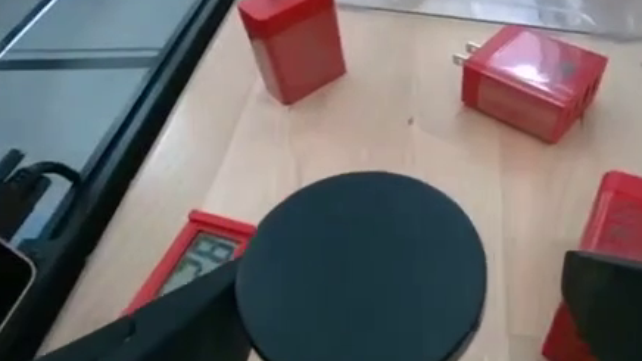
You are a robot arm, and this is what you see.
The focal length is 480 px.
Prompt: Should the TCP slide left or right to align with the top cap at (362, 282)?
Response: left

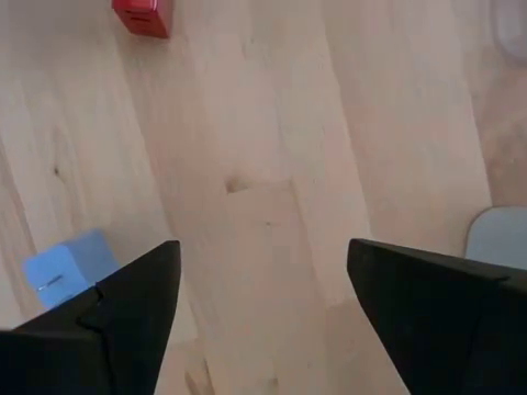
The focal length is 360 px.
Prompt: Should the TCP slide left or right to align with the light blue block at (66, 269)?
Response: left

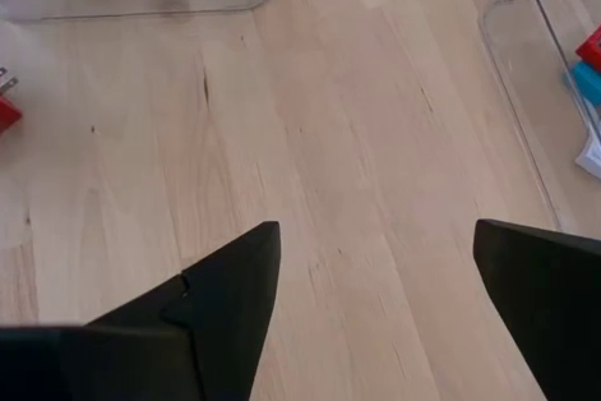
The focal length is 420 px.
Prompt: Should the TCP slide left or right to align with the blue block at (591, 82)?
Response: right

